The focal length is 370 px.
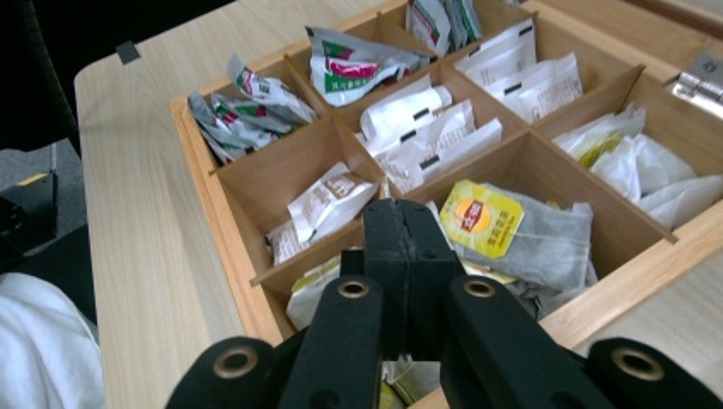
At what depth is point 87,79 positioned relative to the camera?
41.4 cm

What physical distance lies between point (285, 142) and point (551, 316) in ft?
0.472

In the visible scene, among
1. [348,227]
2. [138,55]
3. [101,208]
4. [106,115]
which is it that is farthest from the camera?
[138,55]

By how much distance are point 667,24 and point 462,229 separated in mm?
142

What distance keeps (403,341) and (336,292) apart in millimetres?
23

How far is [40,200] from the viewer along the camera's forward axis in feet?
4.203

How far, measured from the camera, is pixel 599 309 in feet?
0.397

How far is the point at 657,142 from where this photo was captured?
0.187 m

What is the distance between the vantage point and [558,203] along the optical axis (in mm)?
173

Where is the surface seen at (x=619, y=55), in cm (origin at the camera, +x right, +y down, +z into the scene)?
(13.2, -7.6, 18.8)

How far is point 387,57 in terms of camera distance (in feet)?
0.706

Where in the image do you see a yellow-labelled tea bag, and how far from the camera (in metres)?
[483,218], 0.161 metres

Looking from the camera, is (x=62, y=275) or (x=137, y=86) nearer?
(x=62, y=275)

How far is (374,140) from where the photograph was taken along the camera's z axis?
0.656 ft

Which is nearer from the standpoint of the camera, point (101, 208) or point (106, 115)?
point (101, 208)

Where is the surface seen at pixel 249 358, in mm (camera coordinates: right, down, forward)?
(-17, 24, 57)

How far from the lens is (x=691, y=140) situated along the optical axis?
0.569 ft

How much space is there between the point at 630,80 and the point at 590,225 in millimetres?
85
